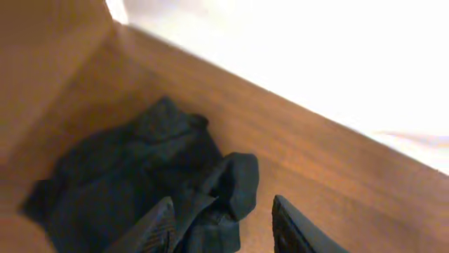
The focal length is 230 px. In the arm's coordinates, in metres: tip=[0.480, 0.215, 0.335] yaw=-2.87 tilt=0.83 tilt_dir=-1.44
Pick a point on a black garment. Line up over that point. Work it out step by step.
Black garment: pixel (133, 190)
Going straight down, the gripper lands at: (198, 211)
Gap right in the image ≈ -0.100 m
Gap up in the image ≈ 0.030 m
Image right, in the arm's axes = (cos(yaw), sin(yaw)) = (cos(-2.87), sin(-2.87)) = (-0.963, -0.268)
Image up, in the arm's axes = (-sin(yaw), cos(yaw)) = (0.268, -0.963)
Move = gap right × image right + gap up × image up = -0.100 × (-0.963, -0.268) + 0.030 × (0.268, -0.963) = (0.104, -0.002) m
New position = tip + move = (0.480, 0.215) + (0.104, -0.002) = (0.584, 0.213) m
Distance to move = √(0.104² + (-0.002)²) = 0.104 m
Already lined up (within 0.02 m)? 0.104 ≥ 0.02, so no
